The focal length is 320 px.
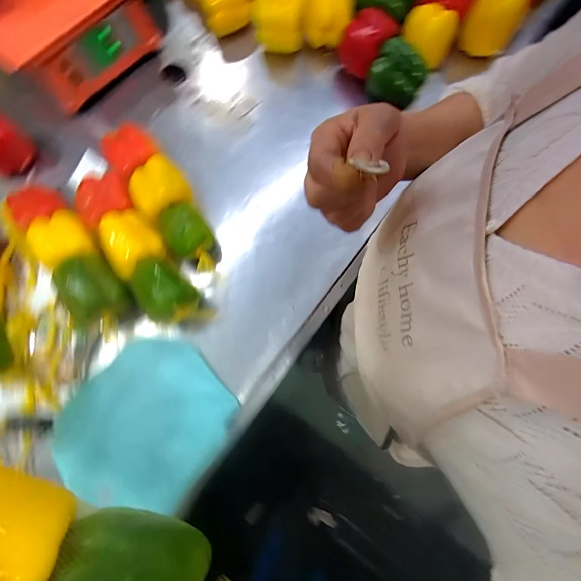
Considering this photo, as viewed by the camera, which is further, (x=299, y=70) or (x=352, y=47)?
(x=299, y=70)

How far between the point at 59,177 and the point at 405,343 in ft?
2.262

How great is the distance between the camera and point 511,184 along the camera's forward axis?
0.689 ft

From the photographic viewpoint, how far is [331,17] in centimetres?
60.5

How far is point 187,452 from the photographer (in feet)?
1.576

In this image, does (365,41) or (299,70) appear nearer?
(365,41)

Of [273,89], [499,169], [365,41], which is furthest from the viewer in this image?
[273,89]

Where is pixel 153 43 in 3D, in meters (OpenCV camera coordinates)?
(-0.280, -0.503, 0.644)

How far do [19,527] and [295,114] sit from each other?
689 millimetres

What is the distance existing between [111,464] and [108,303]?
237 mm

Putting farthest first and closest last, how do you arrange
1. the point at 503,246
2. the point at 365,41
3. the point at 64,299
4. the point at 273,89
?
the point at 273,89 > the point at 365,41 > the point at 64,299 > the point at 503,246

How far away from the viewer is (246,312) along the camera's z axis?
555 mm

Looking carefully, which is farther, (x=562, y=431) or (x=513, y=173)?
(x=513, y=173)

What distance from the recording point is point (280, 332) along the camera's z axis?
1.821ft

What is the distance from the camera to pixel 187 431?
492 mm

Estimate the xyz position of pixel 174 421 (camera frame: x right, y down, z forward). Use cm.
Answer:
(-18.2, 20.5, 49.5)

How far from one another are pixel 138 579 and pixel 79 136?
2.223 feet

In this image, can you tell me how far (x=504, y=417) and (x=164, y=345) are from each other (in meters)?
0.478

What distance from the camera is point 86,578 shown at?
0.612 ft

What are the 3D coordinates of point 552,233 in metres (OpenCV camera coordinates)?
(0.147, -0.032, 0.178)

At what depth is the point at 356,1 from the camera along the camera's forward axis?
598 millimetres

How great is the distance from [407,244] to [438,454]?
16.5cm

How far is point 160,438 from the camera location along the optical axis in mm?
484
